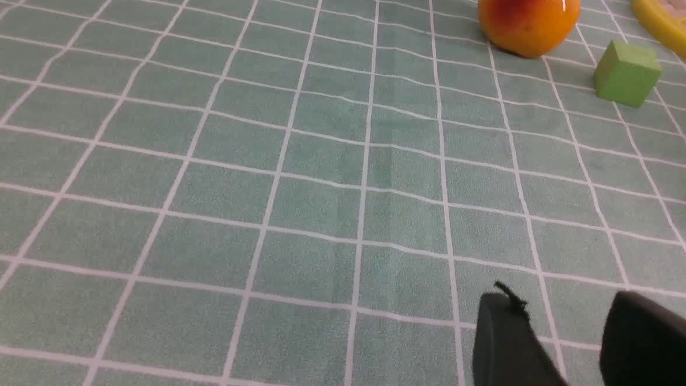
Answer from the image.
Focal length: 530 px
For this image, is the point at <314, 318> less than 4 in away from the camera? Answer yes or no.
no
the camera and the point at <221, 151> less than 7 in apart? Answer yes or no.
no
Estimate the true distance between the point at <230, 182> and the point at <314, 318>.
Taking depth into account, the point at <230, 182> and the point at <314, 318> are 3.4 in apart.
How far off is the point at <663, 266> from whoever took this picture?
The point at <663, 266> appears at a camera distance of 11.0 in.
